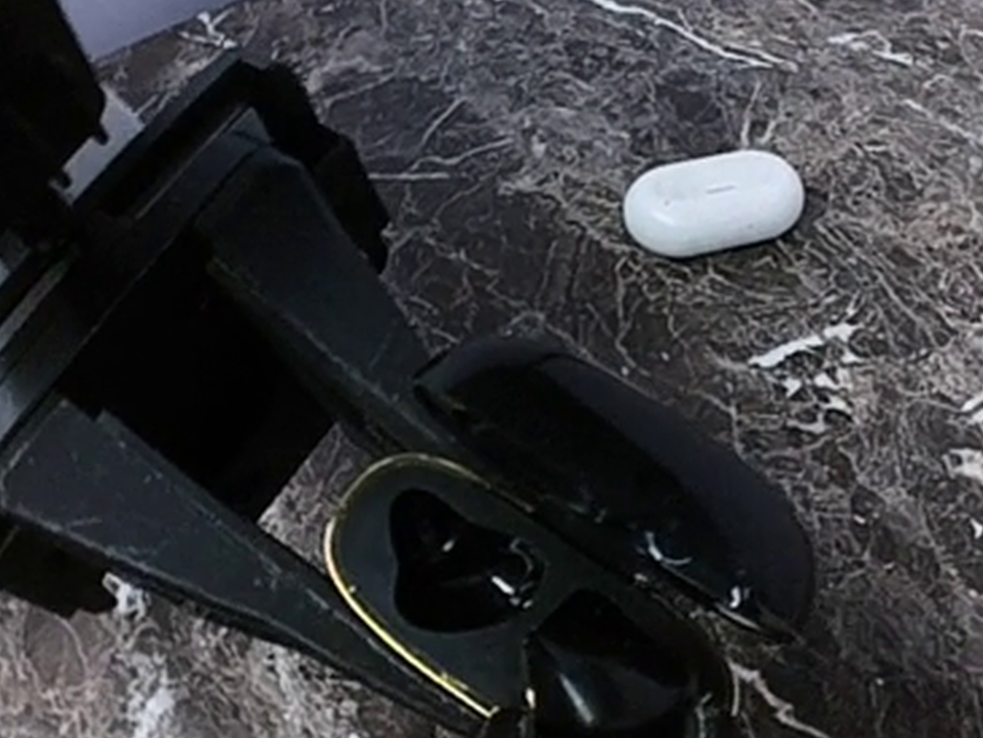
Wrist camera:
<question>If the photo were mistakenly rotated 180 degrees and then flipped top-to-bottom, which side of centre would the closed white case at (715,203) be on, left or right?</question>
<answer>left</answer>
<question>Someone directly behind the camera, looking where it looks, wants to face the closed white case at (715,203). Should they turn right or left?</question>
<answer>right</answer>
